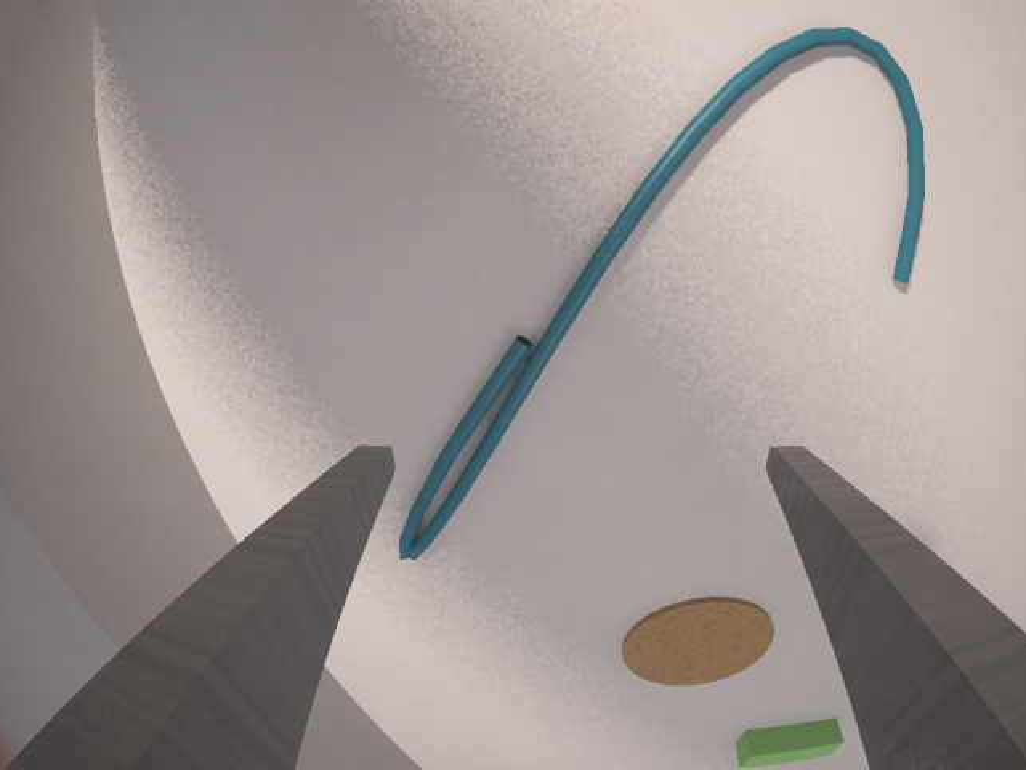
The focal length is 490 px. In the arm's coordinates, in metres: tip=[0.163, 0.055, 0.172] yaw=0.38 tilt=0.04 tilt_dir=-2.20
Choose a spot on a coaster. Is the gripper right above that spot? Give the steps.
Coaster: pixel (698, 640)
Going straight down, the gripper lands at: (590, 320)
Gap right in the image ≈ 0.065 m
Gap up in the image ≈ -0.188 m
Image right, in the arm's axes = (cos(yaw), sin(yaw)) = (cos(0.38), sin(0.38)) = (0.929, 0.371)
Image up, in the arm's axes = (-sin(yaw), cos(yaw)) = (-0.371, 0.929)
Move = gap right × image right + gap up × image up = 0.065 × (0.929, 0.371) + (-0.188) × (-0.371, 0.929) = (0.130, -0.151) m
New position = tip + move = (0.163, 0.055) + (0.130, -0.151) = (0.293, -0.096) m
Distance to move = √(0.130² + (-0.151)²) = 0.199 m
Lined up (within 0.02 m)? 0.199 ≥ 0.02, so no
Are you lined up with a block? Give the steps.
Block: pixel (787, 743)
Going straight down, the gripper lands at: (590, 320)
Gap right in the image ≈ 0.168 m
Gap up in the image ≈ -0.343 m
Image right, in the arm's axes = (cos(yaw), sin(yaw)) = (cos(0.38), sin(0.38)) = (0.929, 0.371)
Image up, in the arm's axes = (-sin(yaw), cos(yaw)) = (-0.371, 0.929)
Move = gap right × image right + gap up × image up = 0.168 × (0.929, 0.371) + (-0.343) × (-0.371, 0.929) = (0.283, -0.256) m
New position = tip + move = (0.163, 0.055) + (0.283, -0.256) = (0.446, -0.201) m
Distance to move = √(0.283² + (-0.256)²) = 0.382 m
Lined up (within 0.02 m)? 0.382 ≥ 0.02, so no
